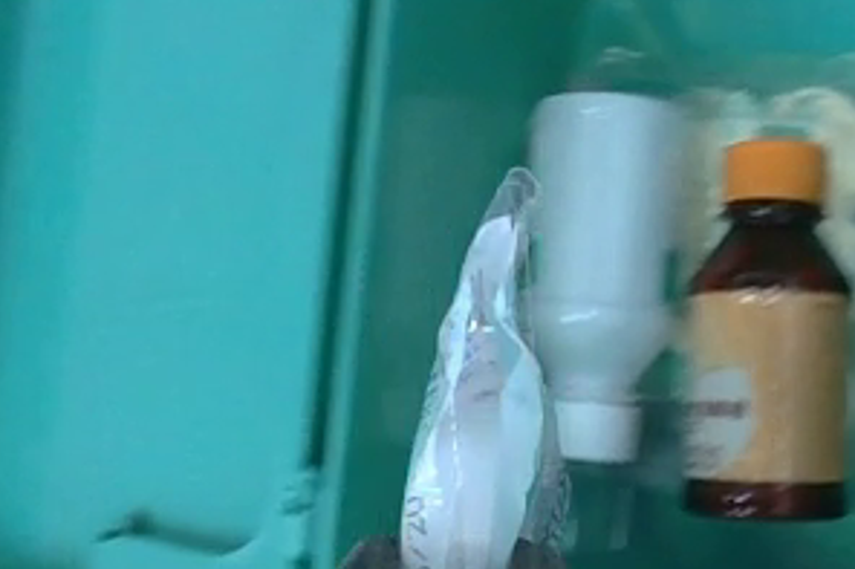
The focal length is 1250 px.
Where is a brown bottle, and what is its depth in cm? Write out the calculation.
Pixel: (769, 290)
Endpoints: (763, 519), (773, 141)
Apparent span = √((773 − 763)² + (519 − 141)²) = 378 px
Actual span ≈ 9.8 cm
Depth = focal length × actual span / apparent span = 1250 × 9.8 / 378 = 32.4 cm
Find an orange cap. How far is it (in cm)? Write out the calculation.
Pixel: (769, 166)
Endpoints: (726, 171), (824, 171)
Apparent span = 824 − 726 = 98 px
Actual span ≈ 2.5 cm
Depth = focal length × actual span / apparent span = 1250 × 2.5 / 98 = 31.9 cm
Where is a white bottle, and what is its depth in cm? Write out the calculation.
Pixel: (599, 131)
Endpoints: (583, 461), (610, 92)
Apparent span = √((610 − 583)² + (461 − 92)²) = 370 px
Actual span ≈ 9.9 cm
Depth = focal length × actual span / apparent span = 1250 × 9.9 / 370 = 33.4 cm
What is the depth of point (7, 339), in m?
0.37
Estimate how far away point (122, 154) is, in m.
0.35
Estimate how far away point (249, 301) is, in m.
0.32
